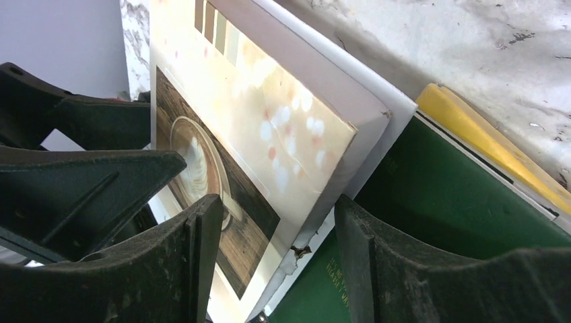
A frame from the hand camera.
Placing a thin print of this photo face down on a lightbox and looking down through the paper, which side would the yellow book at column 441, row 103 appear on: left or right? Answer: Left
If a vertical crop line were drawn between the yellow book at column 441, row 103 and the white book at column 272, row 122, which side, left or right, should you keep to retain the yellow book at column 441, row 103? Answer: Right
